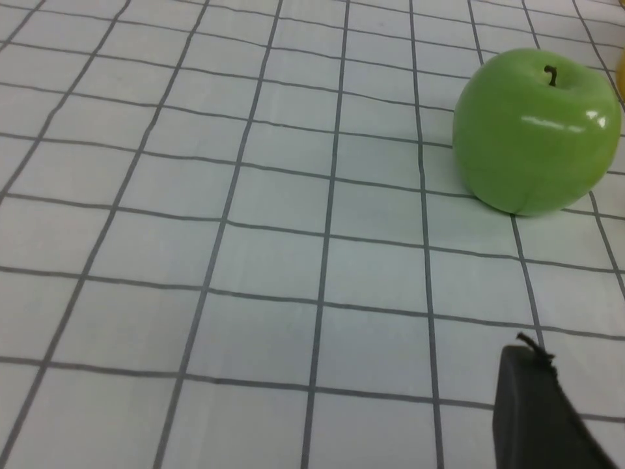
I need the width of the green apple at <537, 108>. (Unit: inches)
3.0 inches.
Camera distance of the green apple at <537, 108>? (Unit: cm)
26.2 centimeters.
